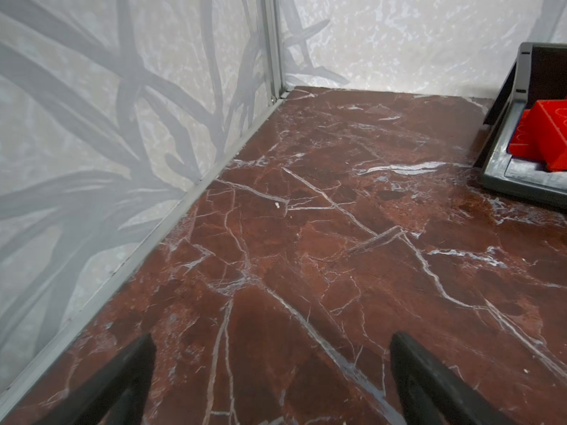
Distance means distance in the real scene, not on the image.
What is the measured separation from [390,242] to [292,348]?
123 mm

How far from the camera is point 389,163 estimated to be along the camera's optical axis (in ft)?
0.97

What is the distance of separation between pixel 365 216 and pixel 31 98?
313 millimetres

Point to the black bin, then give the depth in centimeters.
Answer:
(540,188), 19.9 centimeters

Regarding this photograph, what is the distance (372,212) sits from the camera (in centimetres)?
24.8

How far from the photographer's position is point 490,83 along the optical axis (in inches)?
15.16

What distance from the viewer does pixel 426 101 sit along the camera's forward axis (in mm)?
379

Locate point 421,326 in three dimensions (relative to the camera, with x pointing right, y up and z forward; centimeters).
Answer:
(9.8, -7.7, 17.7)

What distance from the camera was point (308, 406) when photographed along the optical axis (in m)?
0.15

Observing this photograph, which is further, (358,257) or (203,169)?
(203,169)

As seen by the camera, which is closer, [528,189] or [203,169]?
[528,189]

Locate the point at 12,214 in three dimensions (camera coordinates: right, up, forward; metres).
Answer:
(-0.234, -0.001, 0.193)

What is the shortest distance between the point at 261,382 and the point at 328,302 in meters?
0.07

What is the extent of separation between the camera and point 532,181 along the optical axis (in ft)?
0.66

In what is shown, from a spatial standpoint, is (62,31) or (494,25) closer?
(62,31)

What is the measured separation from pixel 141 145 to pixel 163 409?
256 mm

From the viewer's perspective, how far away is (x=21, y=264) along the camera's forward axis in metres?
0.21

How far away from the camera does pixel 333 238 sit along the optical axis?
23.2 cm
